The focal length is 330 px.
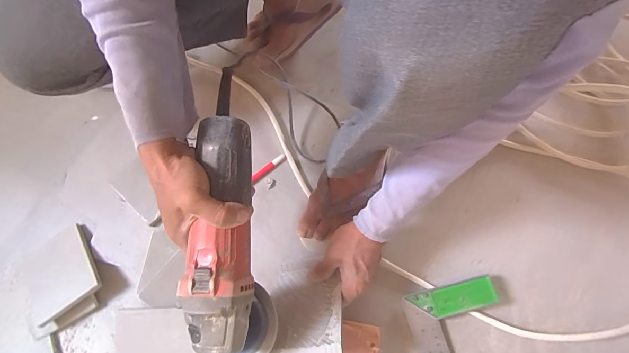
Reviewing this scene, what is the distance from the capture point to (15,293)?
1.519 feet

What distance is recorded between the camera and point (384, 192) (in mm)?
389

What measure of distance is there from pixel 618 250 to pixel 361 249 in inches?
15.71

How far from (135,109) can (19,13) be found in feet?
0.661

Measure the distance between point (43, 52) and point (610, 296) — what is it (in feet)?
2.605

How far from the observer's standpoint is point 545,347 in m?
0.448

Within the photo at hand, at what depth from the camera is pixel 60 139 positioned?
56.7cm

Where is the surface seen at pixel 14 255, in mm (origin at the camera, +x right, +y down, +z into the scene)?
(-460, 122, 483)

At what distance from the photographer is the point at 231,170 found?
0.335 m

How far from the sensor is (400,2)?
0.405 ft

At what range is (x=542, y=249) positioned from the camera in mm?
498

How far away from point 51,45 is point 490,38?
460 mm

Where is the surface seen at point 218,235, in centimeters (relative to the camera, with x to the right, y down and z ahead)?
(-9.4, 5.8, 31.5)

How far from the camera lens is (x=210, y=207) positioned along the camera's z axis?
299 mm

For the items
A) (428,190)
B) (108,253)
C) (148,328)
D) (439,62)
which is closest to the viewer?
(439,62)

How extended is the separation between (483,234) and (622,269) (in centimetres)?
19.0

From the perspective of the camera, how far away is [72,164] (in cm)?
54.6

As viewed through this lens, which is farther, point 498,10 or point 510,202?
point 510,202

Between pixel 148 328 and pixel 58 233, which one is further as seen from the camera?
pixel 58 233

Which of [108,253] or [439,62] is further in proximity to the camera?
[108,253]

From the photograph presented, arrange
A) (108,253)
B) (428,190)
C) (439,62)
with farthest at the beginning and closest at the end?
(108,253)
(428,190)
(439,62)

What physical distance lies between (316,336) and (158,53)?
34.0cm

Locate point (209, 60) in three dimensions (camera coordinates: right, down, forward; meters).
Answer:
(-0.195, -0.213, 0.605)
